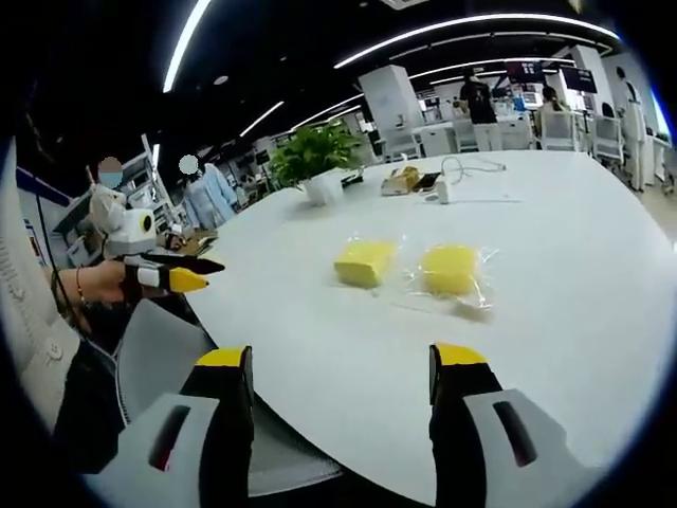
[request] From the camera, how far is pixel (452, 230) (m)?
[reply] Maybe 0.410 m.
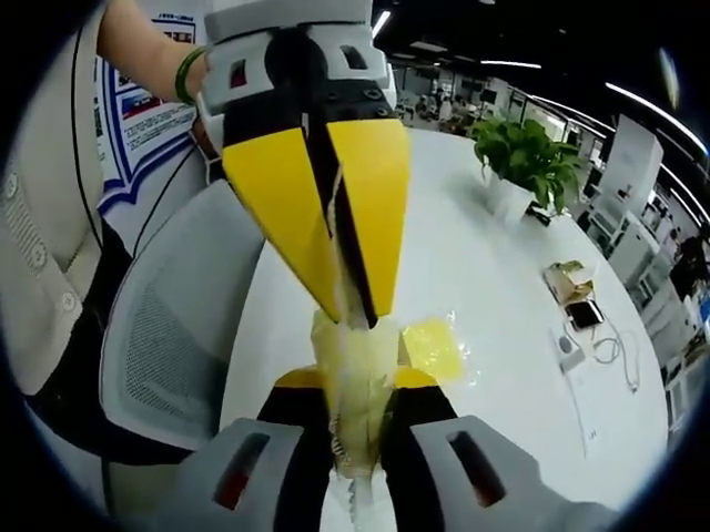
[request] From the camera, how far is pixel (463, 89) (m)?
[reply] Maybe 3.989 m.
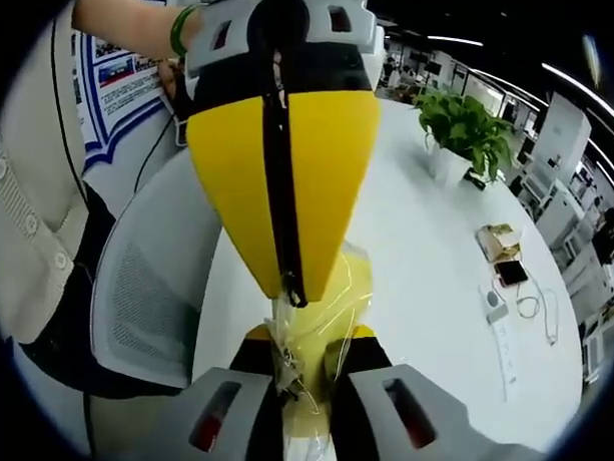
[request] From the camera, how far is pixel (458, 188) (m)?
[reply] Maybe 0.599 m.
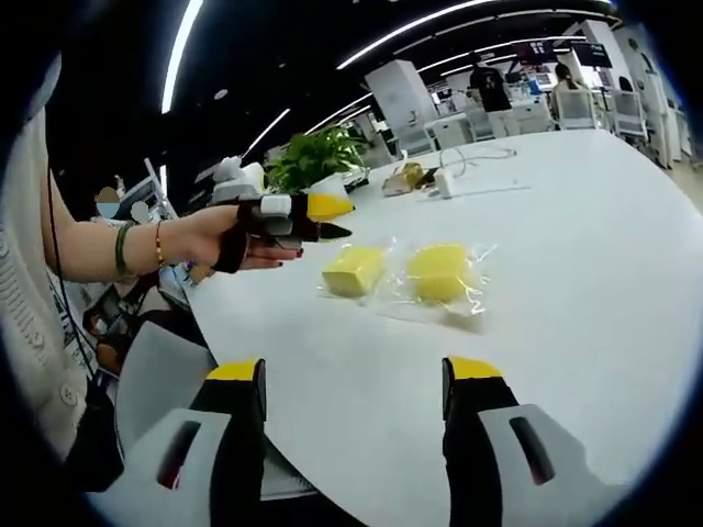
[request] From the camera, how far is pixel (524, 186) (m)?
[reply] Maybe 0.374 m.
